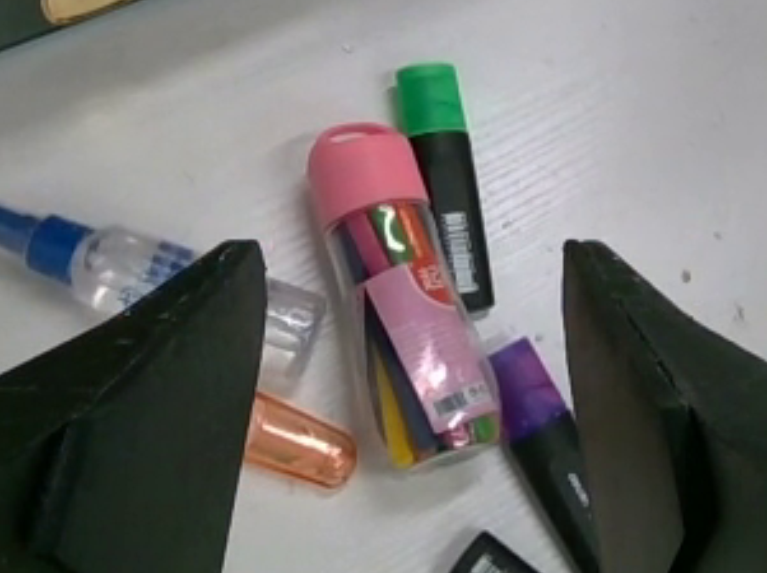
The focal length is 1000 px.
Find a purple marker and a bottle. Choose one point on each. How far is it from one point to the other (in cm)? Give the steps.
Purple marker: pixel (544, 436), depth ≈ 36.4 cm
Bottle: pixel (424, 373), depth ≈ 33.8 cm
Difference in the image plane ≈ 5.2 cm
Depth difference = 36.4 - 33.8 = 2.6 cm
Distance = √(difference in the image plane² + depth difference²) = √(5.2² + 2.6²) = 5.8 cm
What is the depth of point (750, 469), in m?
0.063
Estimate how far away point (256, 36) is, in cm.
42.8
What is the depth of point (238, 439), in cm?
13.1
